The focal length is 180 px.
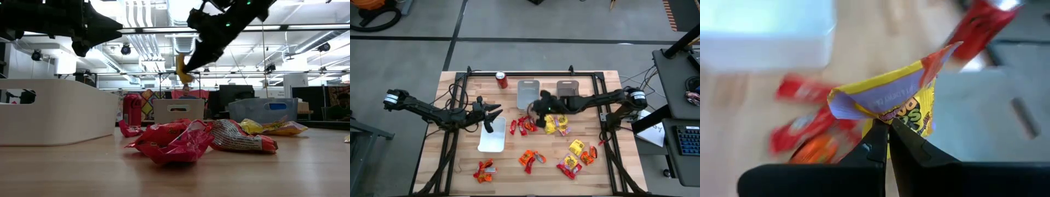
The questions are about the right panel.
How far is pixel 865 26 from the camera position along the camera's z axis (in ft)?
1.187

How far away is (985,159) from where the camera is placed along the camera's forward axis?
265 mm

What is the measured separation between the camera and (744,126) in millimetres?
230

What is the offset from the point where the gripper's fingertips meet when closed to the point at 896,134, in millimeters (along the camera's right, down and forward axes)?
(0, -1, -24)

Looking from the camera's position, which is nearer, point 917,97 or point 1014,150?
point 917,97

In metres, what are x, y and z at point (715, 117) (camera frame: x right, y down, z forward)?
(-0.204, 0.025, 0.228)

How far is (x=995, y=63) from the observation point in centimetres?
38.2

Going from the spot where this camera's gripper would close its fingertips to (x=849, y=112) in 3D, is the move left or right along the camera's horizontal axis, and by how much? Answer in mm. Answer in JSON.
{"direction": "left", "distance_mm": 26}

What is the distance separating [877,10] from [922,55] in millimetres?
145

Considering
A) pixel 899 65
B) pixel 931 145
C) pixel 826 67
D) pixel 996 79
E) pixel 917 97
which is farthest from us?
pixel 899 65

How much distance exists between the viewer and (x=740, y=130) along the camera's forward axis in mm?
226

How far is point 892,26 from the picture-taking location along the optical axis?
14.82 inches

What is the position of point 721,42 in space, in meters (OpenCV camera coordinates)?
(-0.168, -0.059, 0.193)

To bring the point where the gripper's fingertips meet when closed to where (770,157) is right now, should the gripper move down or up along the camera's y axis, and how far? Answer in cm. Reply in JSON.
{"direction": "down", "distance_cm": 5.6}

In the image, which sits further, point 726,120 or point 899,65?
point 899,65

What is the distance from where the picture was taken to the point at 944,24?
41.7cm

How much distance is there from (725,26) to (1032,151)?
0.486 m

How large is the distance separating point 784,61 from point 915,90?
0.671 ft

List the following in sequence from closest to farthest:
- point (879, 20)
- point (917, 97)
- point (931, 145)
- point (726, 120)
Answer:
point (931, 145)
point (917, 97)
point (726, 120)
point (879, 20)

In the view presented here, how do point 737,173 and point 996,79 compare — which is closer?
point 737,173

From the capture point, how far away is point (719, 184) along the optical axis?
19.6cm

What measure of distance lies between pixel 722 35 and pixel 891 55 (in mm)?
245

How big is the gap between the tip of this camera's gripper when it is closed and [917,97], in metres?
0.025

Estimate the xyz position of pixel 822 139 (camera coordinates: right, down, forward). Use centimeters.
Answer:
(-6.7, 5.5, 23.0)

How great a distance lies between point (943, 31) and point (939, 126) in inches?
9.33

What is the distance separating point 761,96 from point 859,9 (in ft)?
0.866

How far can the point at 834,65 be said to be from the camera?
30.1 centimetres
